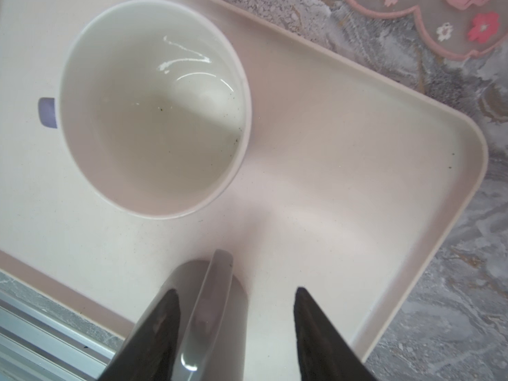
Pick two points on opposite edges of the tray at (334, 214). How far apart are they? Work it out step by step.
Physical span ≈ 27.5 cm
Edges: (114, 332), (260, 19)
Span in the image = √((260 − 114)² + (332 − 19)²) = 345 px
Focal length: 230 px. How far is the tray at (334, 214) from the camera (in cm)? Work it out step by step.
Distance from the camera = focal length × physical span ÷ span in the image = 230 × 27.5 ÷ 345 = 18.3 cm
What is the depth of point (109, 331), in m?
0.21
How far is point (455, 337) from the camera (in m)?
0.18
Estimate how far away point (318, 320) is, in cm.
7.2
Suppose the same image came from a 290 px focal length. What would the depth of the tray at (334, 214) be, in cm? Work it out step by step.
Distance from the camera = focal length × physical span ÷ span in the image = 290 × 27.5 ÷ 345 = 23.1 cm
